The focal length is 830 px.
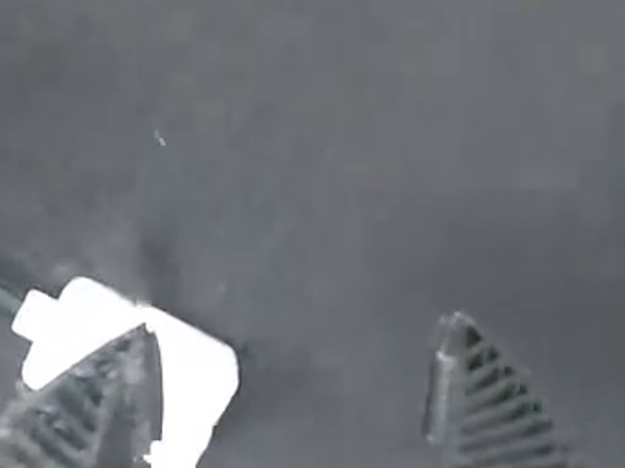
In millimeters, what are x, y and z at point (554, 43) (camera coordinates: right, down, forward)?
(61, -49, 224)

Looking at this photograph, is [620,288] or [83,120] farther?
[620,288]

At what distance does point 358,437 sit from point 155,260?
2.92 inches

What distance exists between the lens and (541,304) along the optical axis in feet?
0.774

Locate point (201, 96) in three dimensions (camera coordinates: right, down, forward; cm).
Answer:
(-2.8, -3.5, 21.0)

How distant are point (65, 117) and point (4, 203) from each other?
0.088 ft

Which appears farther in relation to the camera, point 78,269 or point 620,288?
point 620,288

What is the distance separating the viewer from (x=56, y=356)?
7.98 inches

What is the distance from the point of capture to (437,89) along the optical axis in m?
0.221

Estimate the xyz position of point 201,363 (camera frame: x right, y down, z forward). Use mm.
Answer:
(-28, 33, 211)

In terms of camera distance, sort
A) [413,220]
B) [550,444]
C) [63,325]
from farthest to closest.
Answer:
[413,220], [63,325], [550,444]

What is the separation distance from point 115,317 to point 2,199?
0.136 feet

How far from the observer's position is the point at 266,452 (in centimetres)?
22.8

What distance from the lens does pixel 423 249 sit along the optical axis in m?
0.227

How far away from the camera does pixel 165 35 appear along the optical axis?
206mm

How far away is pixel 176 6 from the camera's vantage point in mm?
205

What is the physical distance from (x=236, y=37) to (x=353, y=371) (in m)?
0.094

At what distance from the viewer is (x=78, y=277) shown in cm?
21.1

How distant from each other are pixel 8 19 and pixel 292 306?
4.04 inches

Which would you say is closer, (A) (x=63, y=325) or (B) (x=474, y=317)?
(A) (x=63, y=325)

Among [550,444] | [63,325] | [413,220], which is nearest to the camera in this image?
[550,444]

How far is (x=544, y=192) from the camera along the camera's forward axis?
0.231 meters

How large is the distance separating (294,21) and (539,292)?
9.8 cm
